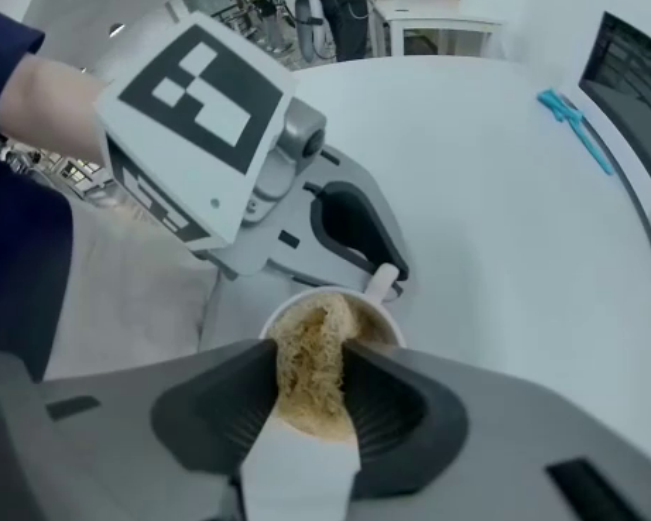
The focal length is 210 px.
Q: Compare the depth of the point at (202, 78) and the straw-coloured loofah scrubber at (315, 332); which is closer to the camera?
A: The point at (202, 78)
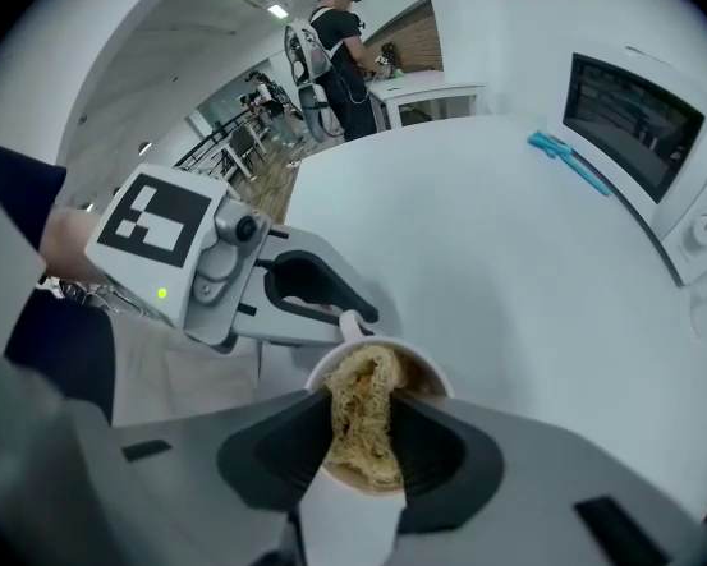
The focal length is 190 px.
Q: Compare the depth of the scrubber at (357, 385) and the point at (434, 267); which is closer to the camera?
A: The scrubber at (357, 385)
